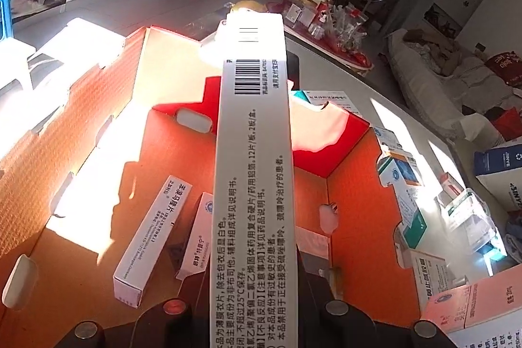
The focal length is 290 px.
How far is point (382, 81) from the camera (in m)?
2.720
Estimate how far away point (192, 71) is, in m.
0.264
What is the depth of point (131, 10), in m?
1.638
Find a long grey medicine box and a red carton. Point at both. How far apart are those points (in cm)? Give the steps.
Long grey medicine box: at (253, 208), depth ≈ 8.2 cm
Red carton: at (26, 195), depth ≈ 14.3 cm
Offset in the image plane ≈ 14.1 cm
Depth offset = 14.3 − 8.2 = 6.1 cm
Straight-line distance = √(offset in the image plane² + depth offset²) = √(14.1² + 6.1²) = 15.4 cm
